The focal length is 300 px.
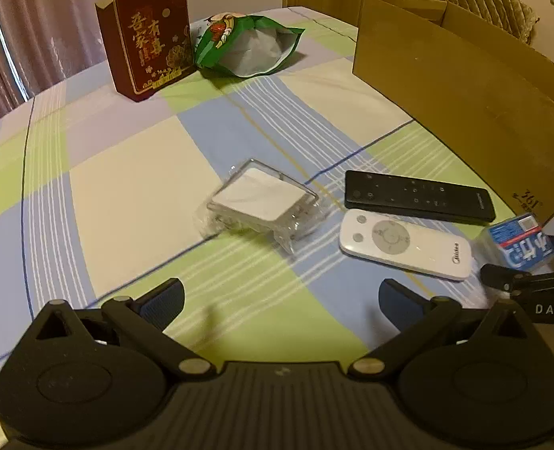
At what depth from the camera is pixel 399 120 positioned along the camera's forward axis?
0.31 meters

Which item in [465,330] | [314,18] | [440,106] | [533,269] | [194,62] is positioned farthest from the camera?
[314,18]

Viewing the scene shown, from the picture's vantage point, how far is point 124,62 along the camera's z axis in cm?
27.7

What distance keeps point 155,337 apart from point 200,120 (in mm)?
275

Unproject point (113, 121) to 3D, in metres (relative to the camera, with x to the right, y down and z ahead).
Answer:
(-0.198, -0.122, 0.305)

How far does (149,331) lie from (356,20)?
965 millimetres

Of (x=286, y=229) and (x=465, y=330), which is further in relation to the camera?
(x=286, y=229)

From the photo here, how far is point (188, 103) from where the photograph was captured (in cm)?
32.1

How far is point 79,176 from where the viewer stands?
0.842ft

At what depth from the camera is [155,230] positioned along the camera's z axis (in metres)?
0.23

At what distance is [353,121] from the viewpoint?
1.010ft

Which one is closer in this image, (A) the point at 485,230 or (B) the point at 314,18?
(A) the point at 485,230

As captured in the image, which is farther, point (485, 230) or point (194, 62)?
point (194, 62)

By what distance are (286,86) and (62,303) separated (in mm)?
341

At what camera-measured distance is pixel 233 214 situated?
0.19 metres

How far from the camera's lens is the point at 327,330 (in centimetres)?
18.4

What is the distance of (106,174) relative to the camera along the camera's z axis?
25.8 cm

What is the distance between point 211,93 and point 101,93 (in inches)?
6.98

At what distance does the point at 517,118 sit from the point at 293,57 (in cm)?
32.0

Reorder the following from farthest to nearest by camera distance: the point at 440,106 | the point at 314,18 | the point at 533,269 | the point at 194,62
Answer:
1. the point at 314,18
2. the point at 194,62
3. the point at 440,106
4. the point at 533,269

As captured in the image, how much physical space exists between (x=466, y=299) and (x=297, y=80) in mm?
319

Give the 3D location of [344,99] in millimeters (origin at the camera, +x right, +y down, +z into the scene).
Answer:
(82, -152, 333)

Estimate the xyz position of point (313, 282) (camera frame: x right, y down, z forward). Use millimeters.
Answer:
(25, 41, 205)
